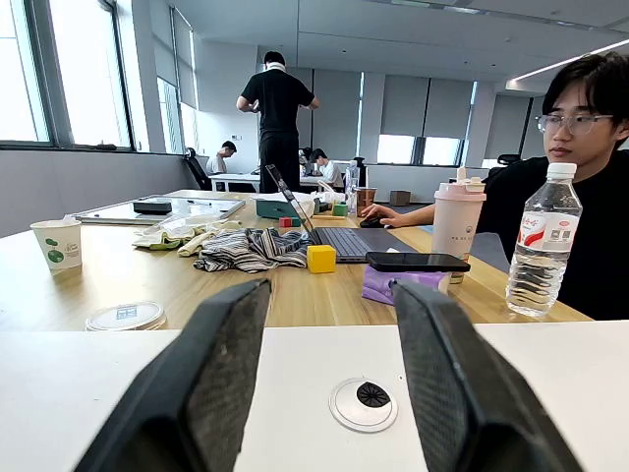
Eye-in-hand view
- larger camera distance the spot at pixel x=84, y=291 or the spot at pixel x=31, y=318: The spot at pixel x=84, y=291.
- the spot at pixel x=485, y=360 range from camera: 0.06 metres.
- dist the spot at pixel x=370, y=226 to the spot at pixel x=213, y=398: 0.92 metres.
